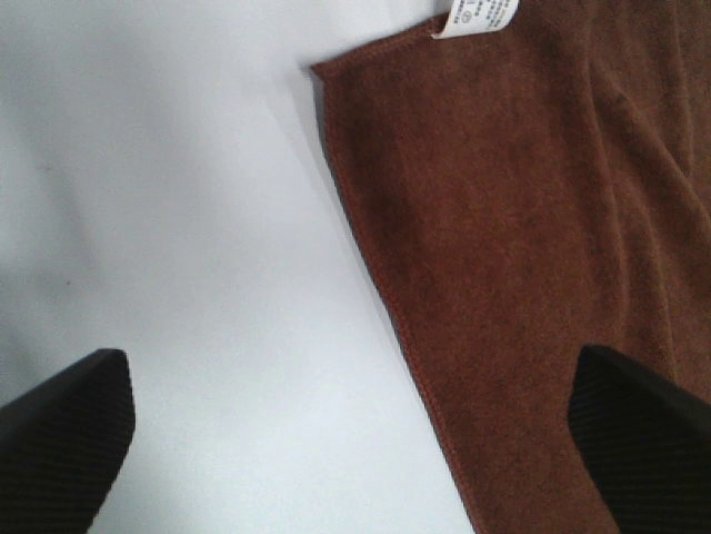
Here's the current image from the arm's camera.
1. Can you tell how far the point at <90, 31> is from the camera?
about 15.3 centimetres
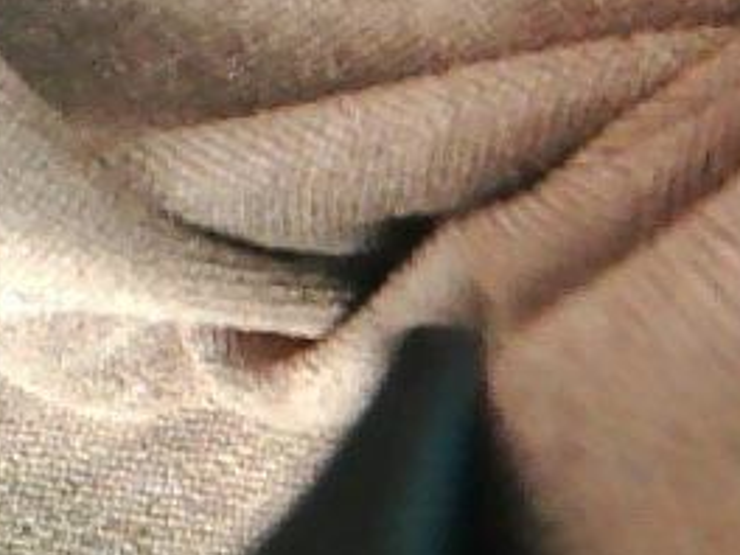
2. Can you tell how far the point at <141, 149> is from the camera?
about 13.7 centimetres
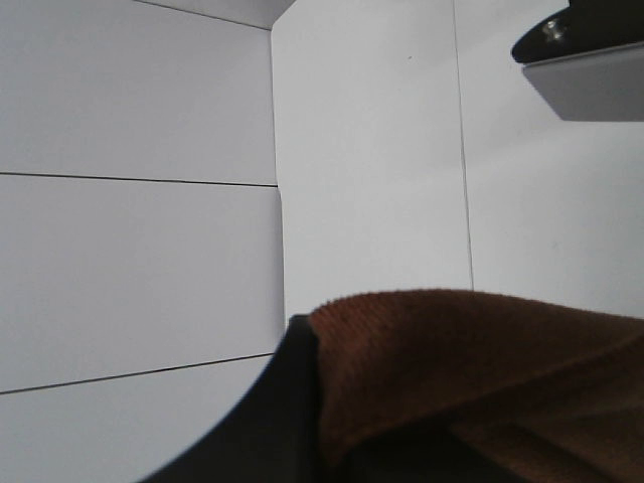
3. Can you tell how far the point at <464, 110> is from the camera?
about 68.8 centimetres
